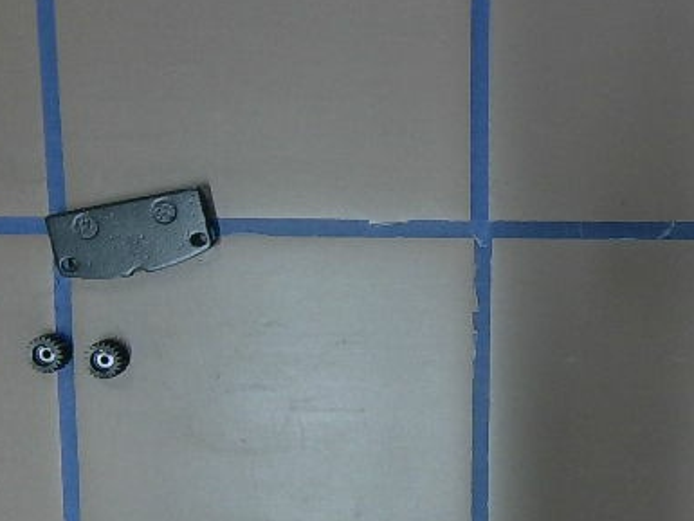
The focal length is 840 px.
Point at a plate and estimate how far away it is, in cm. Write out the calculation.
Location: (136, 235)
Edges: (52, 252), (217, 219)
Size in pixels = sqrt((217 - 52)^2 + (252 - 219)^2) = 168 px
Actual size ≈ 9.3 cm
Depth = focal length * actual size / size in pixels = 840 * 9.3 / 168 = 46.5 cm
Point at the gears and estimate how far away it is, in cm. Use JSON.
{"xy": [49, 352], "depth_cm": 47.7}
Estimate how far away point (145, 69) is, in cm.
46.2
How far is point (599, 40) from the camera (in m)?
0.455
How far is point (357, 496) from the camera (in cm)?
49.0
